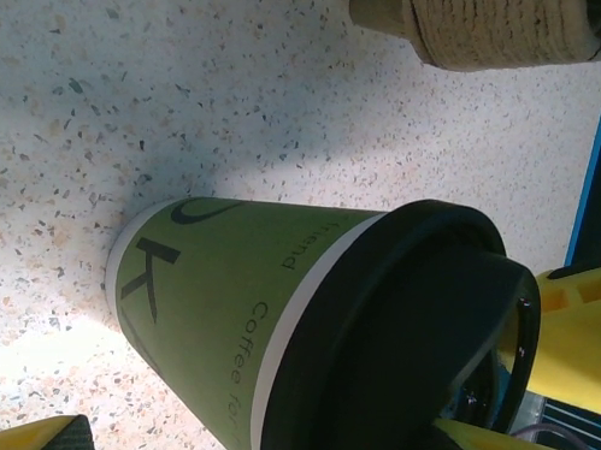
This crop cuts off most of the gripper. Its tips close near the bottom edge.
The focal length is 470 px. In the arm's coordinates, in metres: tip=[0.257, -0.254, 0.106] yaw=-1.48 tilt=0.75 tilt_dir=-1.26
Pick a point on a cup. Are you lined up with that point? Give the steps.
Cup: pixel (219, 319)
Going straight down, the gripper lands at: (248, 440)
Offset right in the picture ≈ 0.011 m (as if seen from straight overhead; perspective puts the point's pixel left of the landing spot)
Offset up in the picture ≈ 0.016 m
Picture right, in the arm's axes = (cos(yaw), sin(yaw)) = (cos(-1.48), sin(-1.48)) = (0.091, -0.996)
Picture up, in the arm's axes = (-sin(yaw), cos(yaw)) = (0.996, 0.091)
Move = offset right * picture right + offset up * picture up = 0.011 * (0.091, -0.996) + 0.016 * (0.996, 0.091) = (0.017, -0.009) m
New position = tip + move = (0.257, -0.254) + (0.017, -0.009) = (0.274, -0.263) m
Length of the move = sqrt(0.017^2 + (-0.009)^2) = 0.019 m
Lined up (within 0.02 m)? 0.019 < 0.02, so yes
